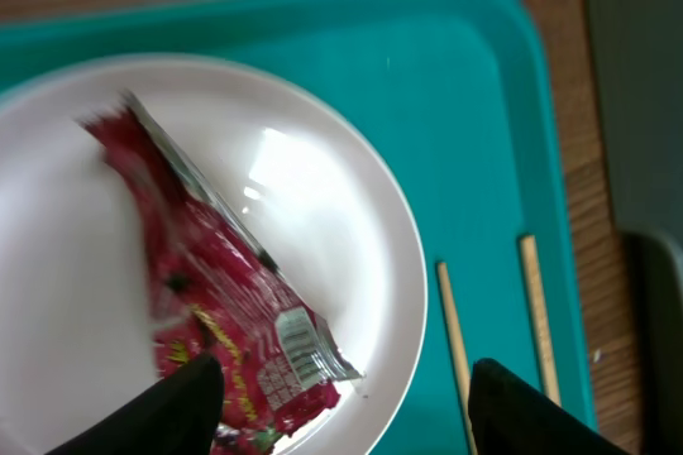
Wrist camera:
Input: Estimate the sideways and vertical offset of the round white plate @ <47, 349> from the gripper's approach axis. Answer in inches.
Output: left: 4.3, down: 1.3
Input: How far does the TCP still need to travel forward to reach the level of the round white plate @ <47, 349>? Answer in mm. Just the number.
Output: 44
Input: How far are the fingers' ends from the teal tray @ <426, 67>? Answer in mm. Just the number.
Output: 147
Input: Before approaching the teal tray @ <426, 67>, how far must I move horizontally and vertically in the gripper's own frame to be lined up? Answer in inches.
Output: right: 1.5, up: 2.2
